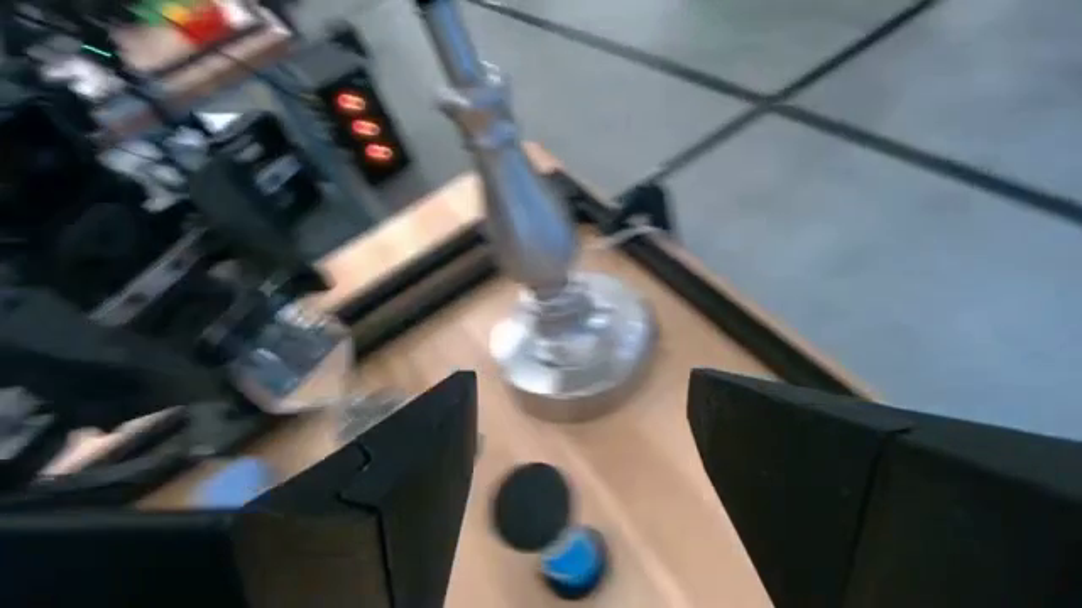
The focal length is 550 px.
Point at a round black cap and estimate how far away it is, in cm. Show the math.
Pixel: (531, 500)
Edge pixels: (530, 463), (530, 551)
Size in pixels = 551 - 463 = 88 px
Physical size ~ 4.3 cm
Depth = focal length * physical size / size in pixels = 550 * 4.3 / 88 = 26.9 cm
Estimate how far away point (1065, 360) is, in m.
1.13
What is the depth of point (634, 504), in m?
0.36
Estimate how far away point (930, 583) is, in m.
0.05
